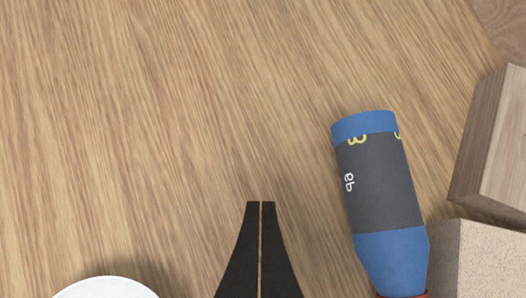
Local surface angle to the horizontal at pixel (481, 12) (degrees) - 90 deg
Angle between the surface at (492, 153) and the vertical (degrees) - 89 deg
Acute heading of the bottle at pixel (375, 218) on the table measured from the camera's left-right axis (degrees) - 83 deg
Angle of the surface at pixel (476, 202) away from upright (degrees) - 0 deg
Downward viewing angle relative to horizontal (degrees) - 74 deg
